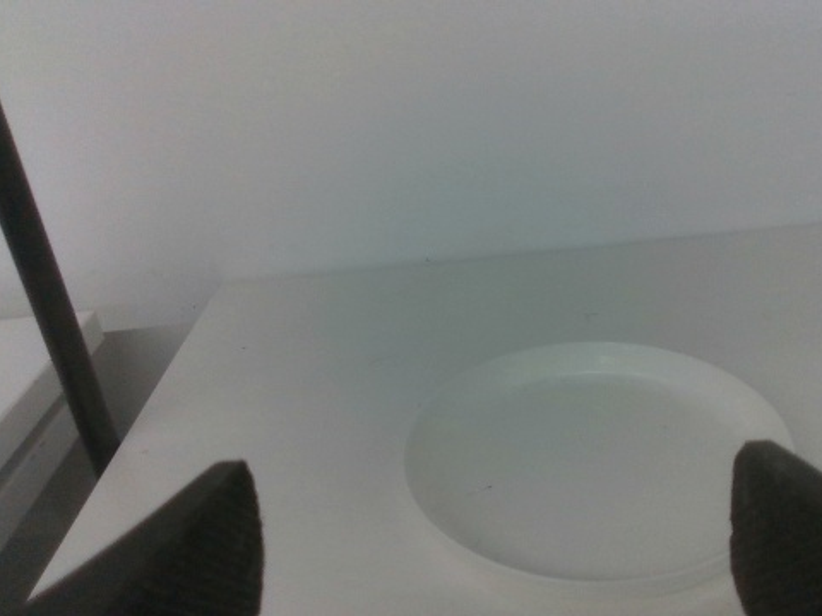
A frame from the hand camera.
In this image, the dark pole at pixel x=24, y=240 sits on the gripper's left.
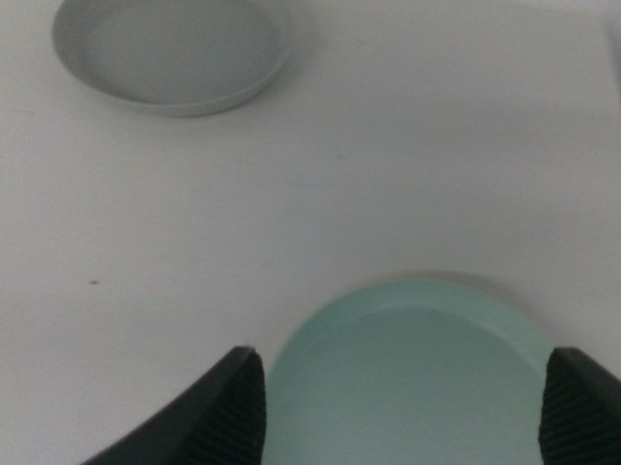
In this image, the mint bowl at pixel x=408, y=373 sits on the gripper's right.
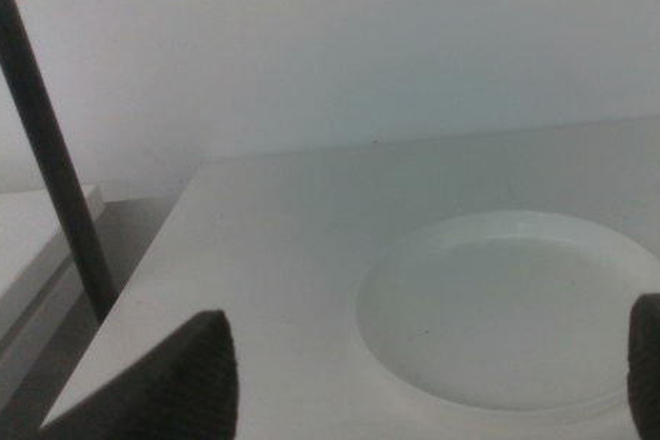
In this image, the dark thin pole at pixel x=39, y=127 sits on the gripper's left.
